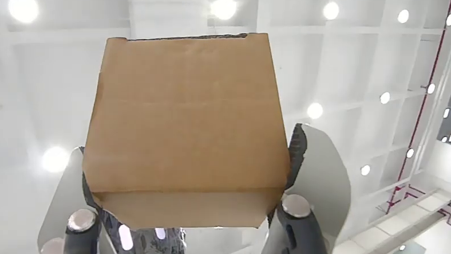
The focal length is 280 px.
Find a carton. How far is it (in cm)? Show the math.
Location: (185, 123)
Opposite edges: (87, 132), (284, 129)
Size in the image = √((284 − 87)² + (132 − 129)²) = 197 px
Physical size ≈ 7.7 cm
Depth = focal length × physical size / size in the image = 280 × 7.7 / 197 = 10.9 cm
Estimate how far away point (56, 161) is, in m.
3.802
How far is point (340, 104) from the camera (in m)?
4.837
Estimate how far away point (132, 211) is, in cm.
11.5
